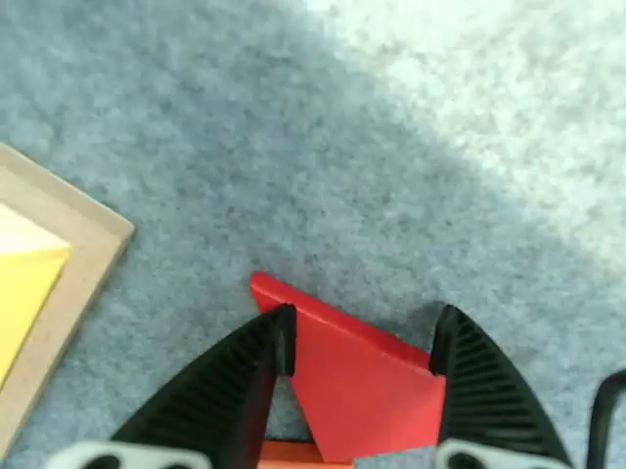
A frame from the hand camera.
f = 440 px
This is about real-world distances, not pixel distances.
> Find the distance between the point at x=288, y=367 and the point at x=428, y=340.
About 0.040 meters
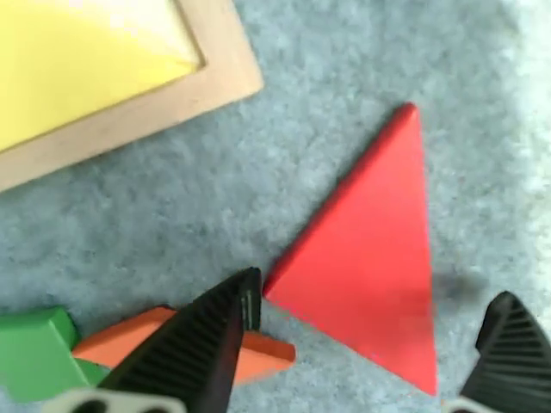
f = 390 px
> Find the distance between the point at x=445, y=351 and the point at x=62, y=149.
About 0.134 meters
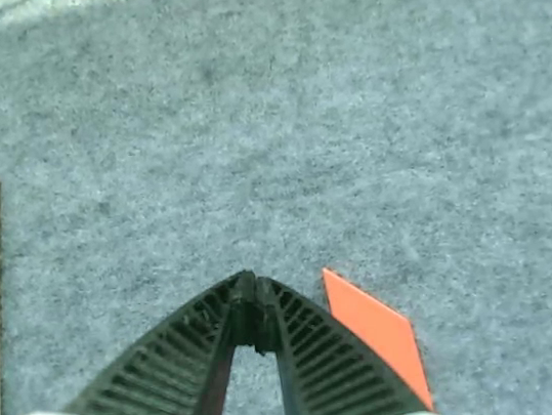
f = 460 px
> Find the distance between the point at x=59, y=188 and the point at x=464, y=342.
About 0.166 meters
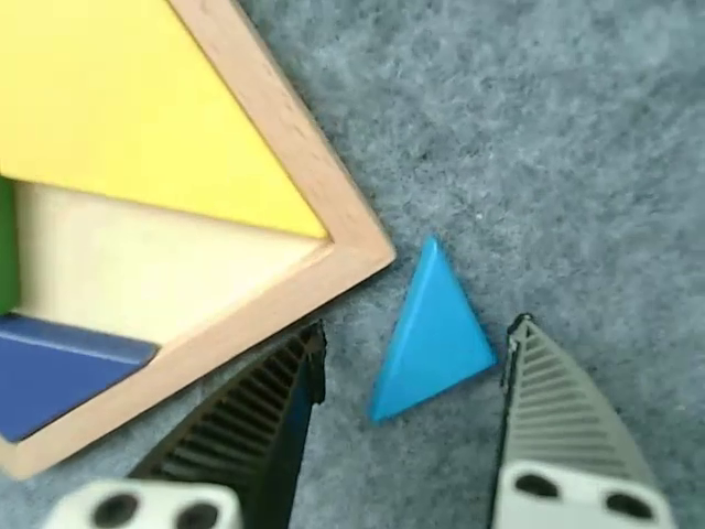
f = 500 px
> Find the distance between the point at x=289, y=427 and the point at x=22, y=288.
About 0.073 meters
